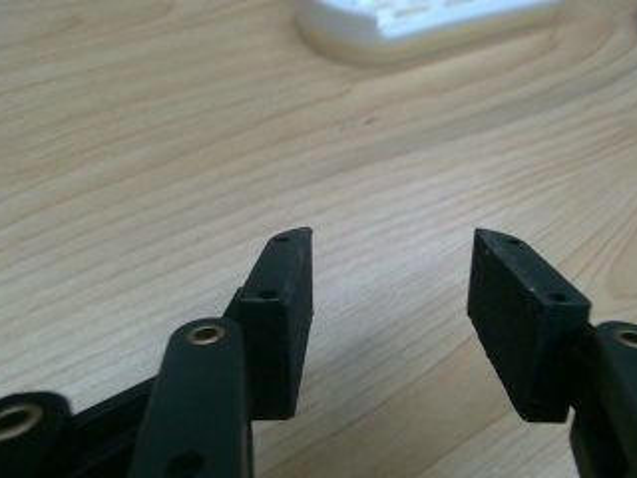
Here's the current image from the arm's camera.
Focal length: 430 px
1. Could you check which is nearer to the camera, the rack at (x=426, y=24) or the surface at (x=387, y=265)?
The surface at (x=387, y=265)
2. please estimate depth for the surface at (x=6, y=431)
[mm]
56 mm
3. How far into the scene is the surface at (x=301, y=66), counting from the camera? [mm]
201 mm
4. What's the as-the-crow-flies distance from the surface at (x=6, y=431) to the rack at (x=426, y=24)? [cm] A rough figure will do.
22 cm
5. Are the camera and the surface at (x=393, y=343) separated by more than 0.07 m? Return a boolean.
True
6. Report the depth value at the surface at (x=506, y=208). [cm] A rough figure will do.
16 cm
